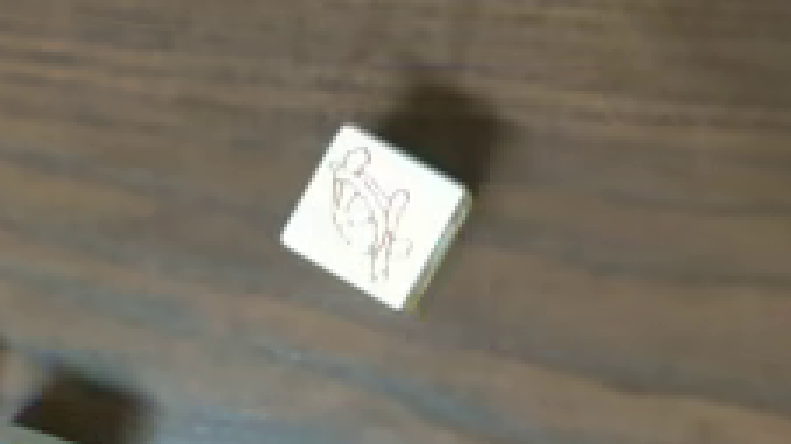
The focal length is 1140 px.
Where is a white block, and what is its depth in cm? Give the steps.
Position in the image: (383, 208)
Edges: (313, 182), (441, 254)
Size in the image = √((441 − 313)² + (254 − 182)²) = 147 px
Actual size ≈ 3.1 cm
Depth = focal length × actual size ÷ size in the image = 1140 × 3.1 ÷ 147 = 24.0 cm
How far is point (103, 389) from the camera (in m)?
0.283
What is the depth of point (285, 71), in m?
0.276
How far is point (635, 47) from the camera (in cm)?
26.3
